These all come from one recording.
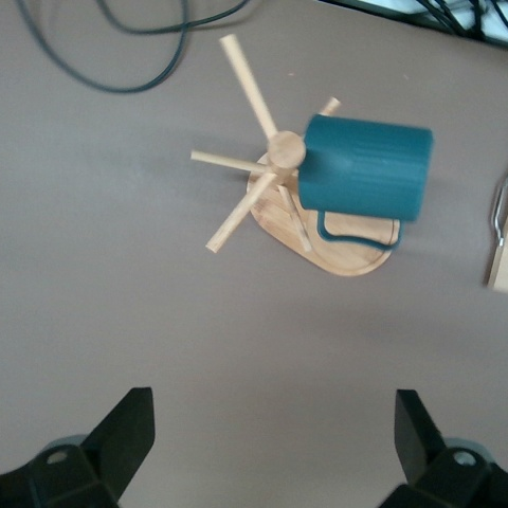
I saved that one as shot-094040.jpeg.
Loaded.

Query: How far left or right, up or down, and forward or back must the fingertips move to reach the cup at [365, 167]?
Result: 5.9 centimeters right; 11.7 centimeters up; 15.5 centimeters forward
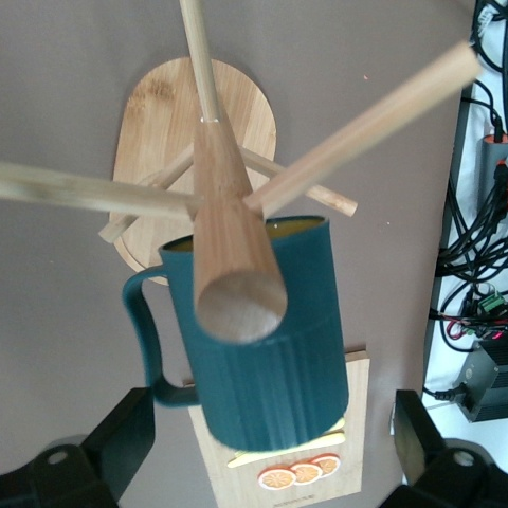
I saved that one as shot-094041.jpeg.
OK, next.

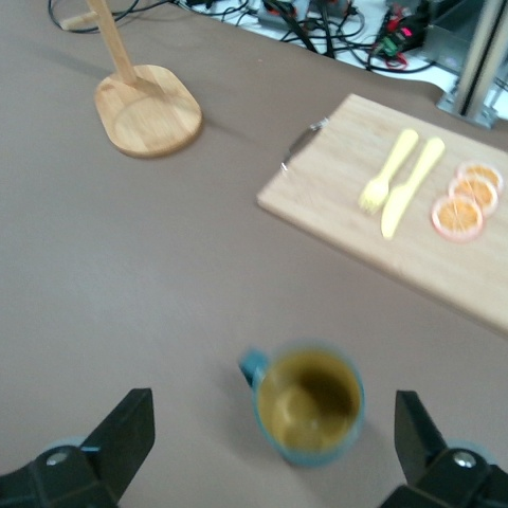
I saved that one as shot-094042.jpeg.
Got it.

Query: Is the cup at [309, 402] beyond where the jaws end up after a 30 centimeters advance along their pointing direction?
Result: nope
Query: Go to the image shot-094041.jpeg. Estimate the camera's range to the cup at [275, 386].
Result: 17.2 centimeters
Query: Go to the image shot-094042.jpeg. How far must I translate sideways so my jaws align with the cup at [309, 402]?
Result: 1.9 centimeters right
